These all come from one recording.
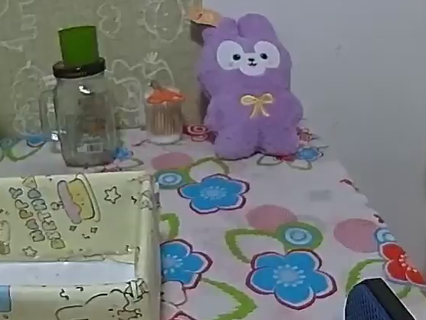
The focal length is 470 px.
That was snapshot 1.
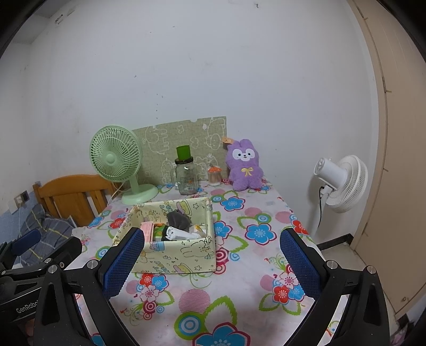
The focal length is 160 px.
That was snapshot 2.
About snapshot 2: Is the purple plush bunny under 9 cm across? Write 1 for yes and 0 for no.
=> 0
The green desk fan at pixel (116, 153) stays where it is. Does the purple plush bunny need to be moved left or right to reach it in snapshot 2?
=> Left
